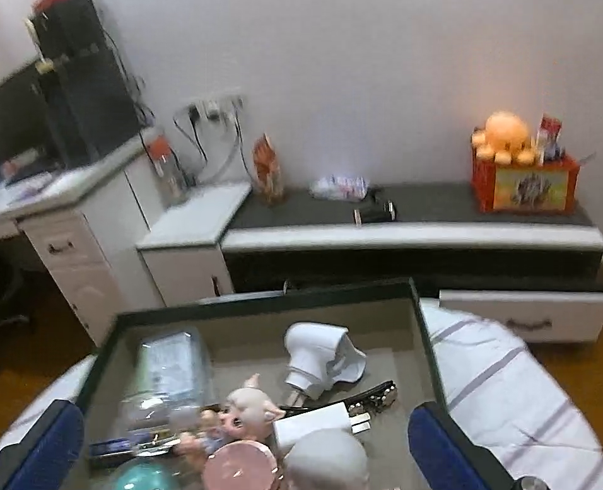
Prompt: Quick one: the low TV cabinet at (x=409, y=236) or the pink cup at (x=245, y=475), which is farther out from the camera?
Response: The low TV cabinet

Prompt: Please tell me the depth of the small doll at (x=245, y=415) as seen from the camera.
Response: 239 mm

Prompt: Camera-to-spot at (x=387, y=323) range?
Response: 327 mm

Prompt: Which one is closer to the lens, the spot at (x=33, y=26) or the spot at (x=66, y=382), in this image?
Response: The spot at (x=66, y=382)

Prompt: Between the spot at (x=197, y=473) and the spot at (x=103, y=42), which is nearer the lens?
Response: The spot at (x=197, y=473)

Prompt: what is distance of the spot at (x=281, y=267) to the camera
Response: 1148 mm

